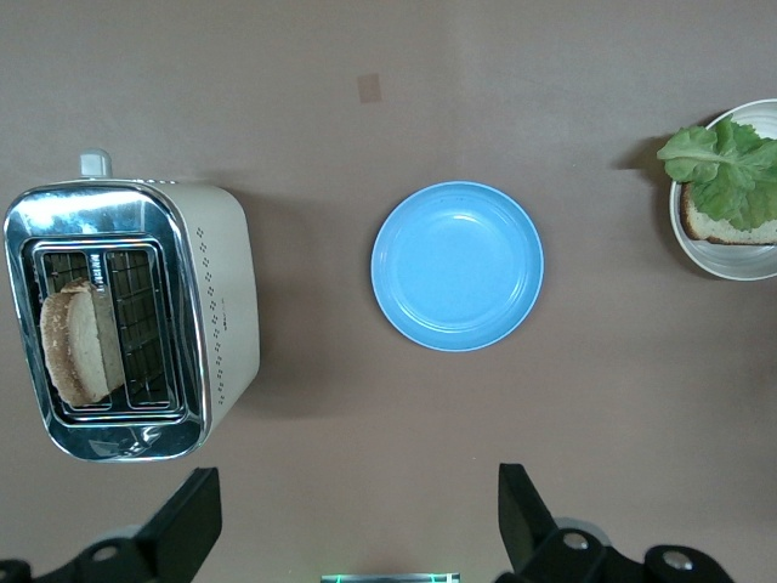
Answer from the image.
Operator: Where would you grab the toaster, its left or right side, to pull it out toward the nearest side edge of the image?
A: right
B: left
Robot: B
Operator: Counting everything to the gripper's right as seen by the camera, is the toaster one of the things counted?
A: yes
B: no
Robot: B
